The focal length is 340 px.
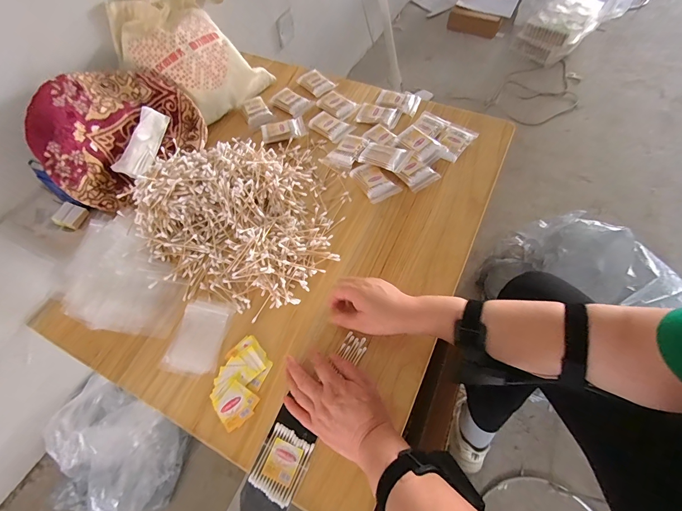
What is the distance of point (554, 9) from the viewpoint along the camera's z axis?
5.134ft

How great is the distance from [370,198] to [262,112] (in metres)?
0.335

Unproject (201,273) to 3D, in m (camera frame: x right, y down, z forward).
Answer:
(-0.233, 0.030, 0.560)

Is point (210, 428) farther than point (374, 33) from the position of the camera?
No

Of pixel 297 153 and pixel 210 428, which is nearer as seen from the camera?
pixel 210 428

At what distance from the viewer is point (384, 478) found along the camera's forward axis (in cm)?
32.1

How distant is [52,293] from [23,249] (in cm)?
10.8

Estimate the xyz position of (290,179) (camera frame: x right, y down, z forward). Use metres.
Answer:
(-0.095, -0.143, 0.629)

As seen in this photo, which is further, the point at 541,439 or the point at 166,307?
the point at 541,439

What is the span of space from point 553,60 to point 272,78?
5.061ft

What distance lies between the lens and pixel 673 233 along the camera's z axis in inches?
44.71

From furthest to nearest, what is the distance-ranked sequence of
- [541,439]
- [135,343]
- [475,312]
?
1. [541,439]
2. [135,343]
3. [475,312]

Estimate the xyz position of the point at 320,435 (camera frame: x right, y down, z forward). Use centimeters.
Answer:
(-2.6, 22.7, 42.4)

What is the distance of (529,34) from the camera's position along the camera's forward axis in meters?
1.557

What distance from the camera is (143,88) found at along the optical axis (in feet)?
2.144

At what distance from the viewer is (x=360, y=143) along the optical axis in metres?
0.678

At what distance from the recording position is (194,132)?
2.231 feet

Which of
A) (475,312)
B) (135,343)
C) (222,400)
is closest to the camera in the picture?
(475,312)

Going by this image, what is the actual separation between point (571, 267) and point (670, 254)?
54.5 centimetres

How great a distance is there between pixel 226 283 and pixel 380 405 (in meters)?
0.305

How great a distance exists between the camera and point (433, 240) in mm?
569

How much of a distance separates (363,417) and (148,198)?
46.7 cm

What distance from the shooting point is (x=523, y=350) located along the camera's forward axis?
0.386 m
